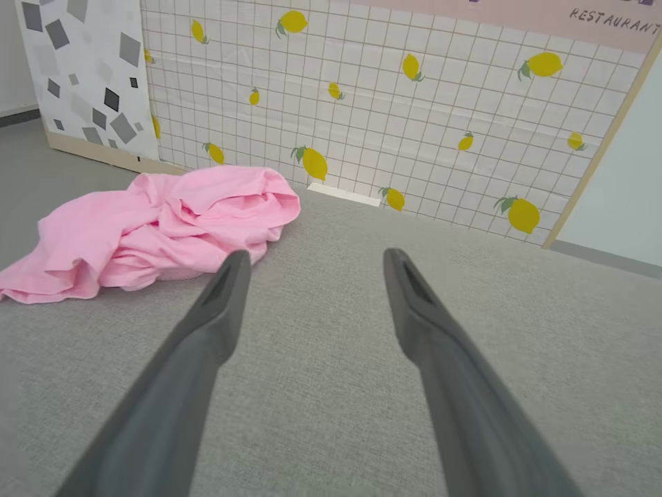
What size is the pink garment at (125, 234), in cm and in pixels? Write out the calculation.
True size: about 27.0 cm
Endpoints: (22, 258), (296, 196)
Apparent size = sqrt((296 - 22)^2 + (258 - 196)^2) = 281 px
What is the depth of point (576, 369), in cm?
26.4
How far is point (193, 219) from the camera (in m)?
0.322
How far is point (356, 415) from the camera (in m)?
0.220
